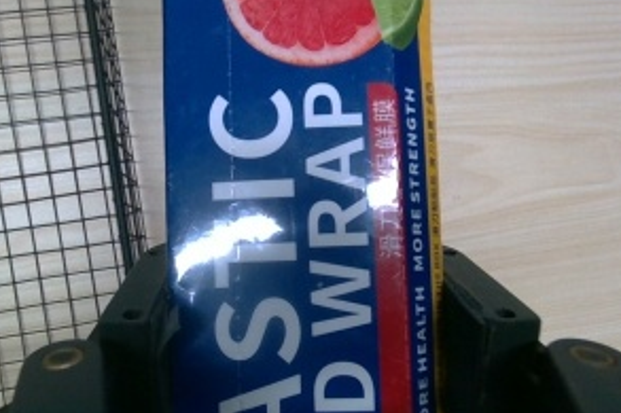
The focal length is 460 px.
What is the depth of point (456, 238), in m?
0.26
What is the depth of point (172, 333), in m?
0.08
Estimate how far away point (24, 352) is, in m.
0.23
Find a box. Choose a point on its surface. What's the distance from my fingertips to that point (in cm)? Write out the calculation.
Where the fingertips would meet: at (293, 276), depth ≈ 11.4 cm
Box: at (306, 246), depth ≈ 7.9 cm
Forward = object depth - fingertip depth = 7.9 - 11.4 = -3.5 cm
Right of the fingertips ≈ -0.1 cm
Down from the fingertips ≈ -0.7 cm
Total distance = √(forward² + right² + down²) = √((-3.5)² + (-0.1)² + (-0.7)²) = 3.6 cm
